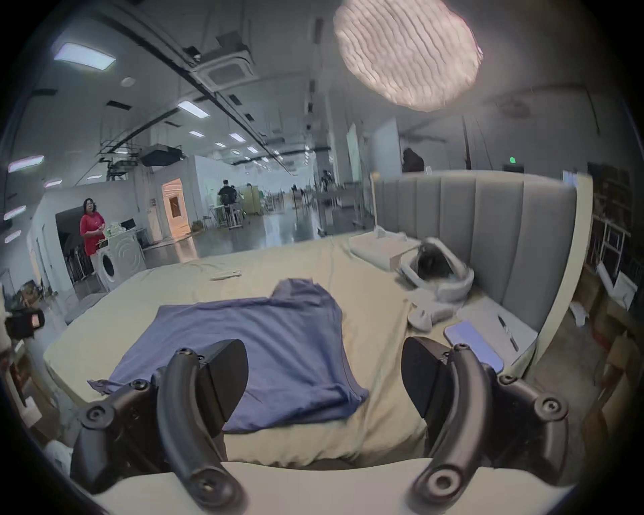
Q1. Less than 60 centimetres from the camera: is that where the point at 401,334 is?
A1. Yes

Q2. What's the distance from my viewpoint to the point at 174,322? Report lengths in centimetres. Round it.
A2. 49 centimetres

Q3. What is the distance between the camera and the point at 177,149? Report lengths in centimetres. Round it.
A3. 517 centimetres

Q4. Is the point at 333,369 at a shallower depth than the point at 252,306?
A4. Yes

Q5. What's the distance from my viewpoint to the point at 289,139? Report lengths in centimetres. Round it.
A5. 662 centimetres

